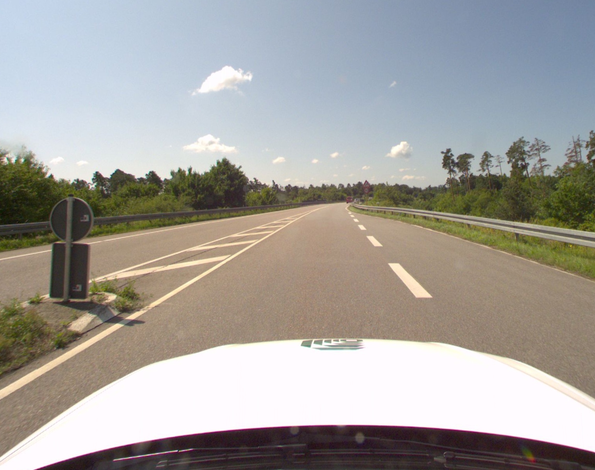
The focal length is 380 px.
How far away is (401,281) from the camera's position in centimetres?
675

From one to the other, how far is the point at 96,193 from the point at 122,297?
104ft

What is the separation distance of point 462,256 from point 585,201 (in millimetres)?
34122

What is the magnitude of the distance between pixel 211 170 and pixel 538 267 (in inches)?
1636

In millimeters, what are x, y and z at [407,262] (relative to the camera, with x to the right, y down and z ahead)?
(2557, 618, 8674)

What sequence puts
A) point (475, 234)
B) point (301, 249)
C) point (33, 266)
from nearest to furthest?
point (33, 266)
point (301, 249)
point (475, 234)

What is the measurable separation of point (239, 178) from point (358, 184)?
15062 millimetres

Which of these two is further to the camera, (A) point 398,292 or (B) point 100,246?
(B) point 100,246

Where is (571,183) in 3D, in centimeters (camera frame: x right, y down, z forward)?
(2649, -486, 3429)

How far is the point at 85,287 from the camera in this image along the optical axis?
18.5 feet

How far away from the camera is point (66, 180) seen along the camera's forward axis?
22.9 meters

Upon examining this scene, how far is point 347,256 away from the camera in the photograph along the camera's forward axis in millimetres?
9890

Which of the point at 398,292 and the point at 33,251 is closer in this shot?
the point at 398,292

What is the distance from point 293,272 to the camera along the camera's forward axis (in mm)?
7880

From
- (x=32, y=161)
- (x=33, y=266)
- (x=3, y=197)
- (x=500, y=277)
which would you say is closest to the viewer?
(x=500, y=277)

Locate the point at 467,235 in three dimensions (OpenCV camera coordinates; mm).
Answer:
(6070, 20, 13136)

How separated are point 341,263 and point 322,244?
3443mm

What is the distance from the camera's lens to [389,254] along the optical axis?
389 inches

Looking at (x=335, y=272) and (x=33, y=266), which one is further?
(x=33, y=266)

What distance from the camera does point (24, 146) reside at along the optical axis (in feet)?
71.7

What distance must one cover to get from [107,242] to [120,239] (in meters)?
1.17

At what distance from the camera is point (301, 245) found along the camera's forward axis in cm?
1223

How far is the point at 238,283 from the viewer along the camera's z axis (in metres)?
7.05
